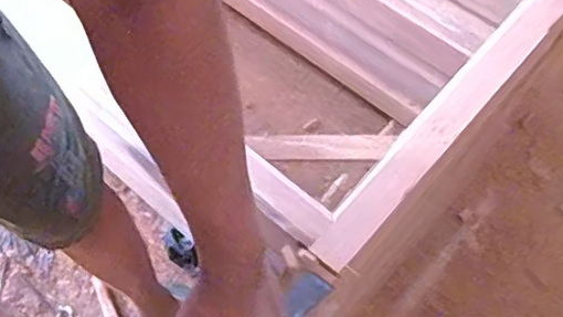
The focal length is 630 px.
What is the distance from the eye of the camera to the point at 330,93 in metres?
1.36

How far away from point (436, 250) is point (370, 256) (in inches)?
5.03

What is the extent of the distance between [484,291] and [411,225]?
176 mm

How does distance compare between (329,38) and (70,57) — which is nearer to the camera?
(70,57)

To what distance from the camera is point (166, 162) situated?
15.62 inches

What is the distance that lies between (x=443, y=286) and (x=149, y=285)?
559mm

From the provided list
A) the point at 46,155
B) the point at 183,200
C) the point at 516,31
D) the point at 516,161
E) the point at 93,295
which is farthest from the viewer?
the point at 516,161

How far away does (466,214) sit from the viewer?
4.040 feet

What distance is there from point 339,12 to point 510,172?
496 mm

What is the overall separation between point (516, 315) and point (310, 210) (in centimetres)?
68.0

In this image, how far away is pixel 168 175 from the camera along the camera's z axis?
40.5 cm

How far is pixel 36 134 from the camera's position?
0.60 m

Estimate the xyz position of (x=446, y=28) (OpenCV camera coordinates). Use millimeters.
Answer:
(240, -190, 927)

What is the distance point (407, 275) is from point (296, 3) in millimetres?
551

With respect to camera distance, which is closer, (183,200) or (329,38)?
(183,200)

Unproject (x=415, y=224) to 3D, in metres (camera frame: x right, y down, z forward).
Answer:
(0.258, 0.129, 1.220)

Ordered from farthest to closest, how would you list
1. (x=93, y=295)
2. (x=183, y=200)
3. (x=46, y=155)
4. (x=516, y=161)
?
(x=516, y=161), (x=93, y=295), (x=46, y=155), (x=183, y=200)

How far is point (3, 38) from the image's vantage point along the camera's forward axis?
555mm

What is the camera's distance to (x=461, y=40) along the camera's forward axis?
91.8cm

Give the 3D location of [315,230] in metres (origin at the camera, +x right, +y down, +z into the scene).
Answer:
(0.033, 0.073, 0.637)

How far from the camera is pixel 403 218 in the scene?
48.16 inches

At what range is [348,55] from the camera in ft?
3.92

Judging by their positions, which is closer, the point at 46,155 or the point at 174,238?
the point at 46,155
